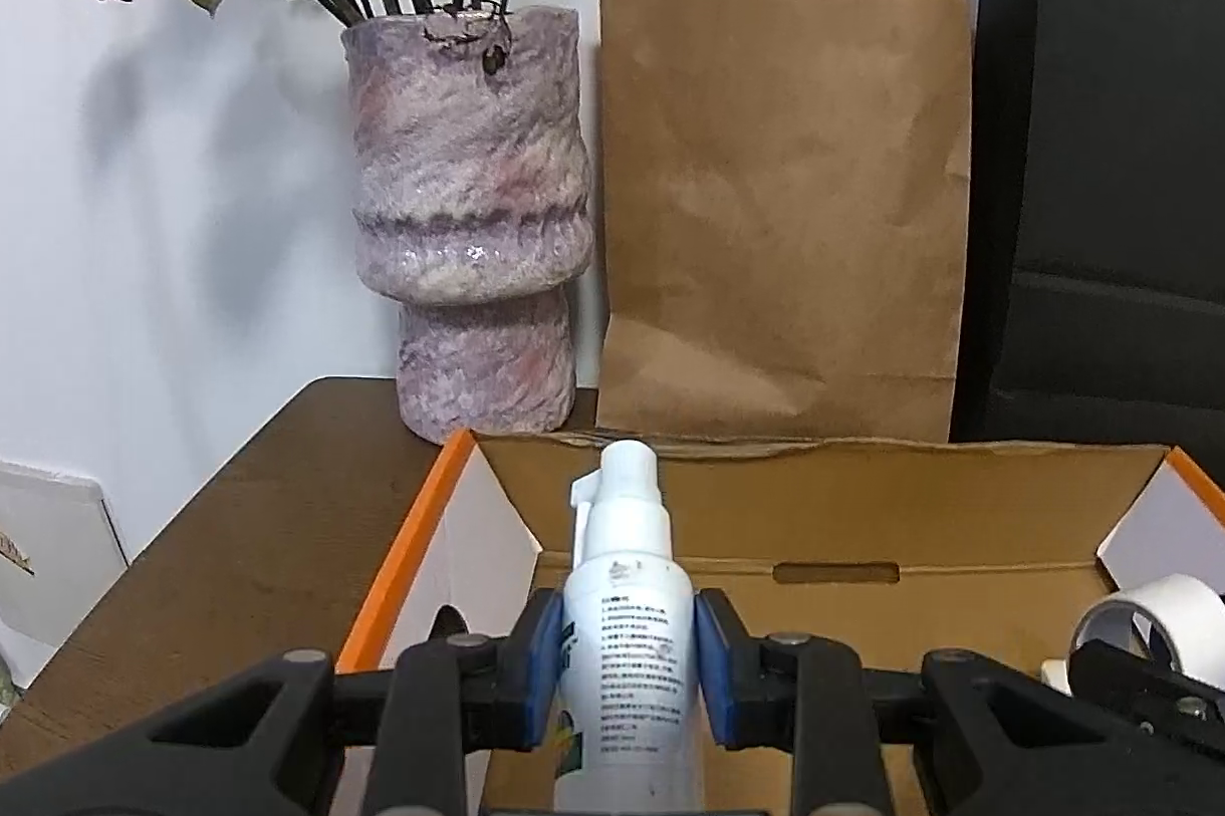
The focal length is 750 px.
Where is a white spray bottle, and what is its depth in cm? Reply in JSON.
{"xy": [626, 689], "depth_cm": 12.5}
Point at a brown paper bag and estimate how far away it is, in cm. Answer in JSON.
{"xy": [782, 121], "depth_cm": 36.1}
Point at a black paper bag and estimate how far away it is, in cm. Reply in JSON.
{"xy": [1173, 158], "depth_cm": 28.8}
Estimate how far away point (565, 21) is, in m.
0.332
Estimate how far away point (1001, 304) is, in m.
0.342
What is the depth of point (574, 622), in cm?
13.8
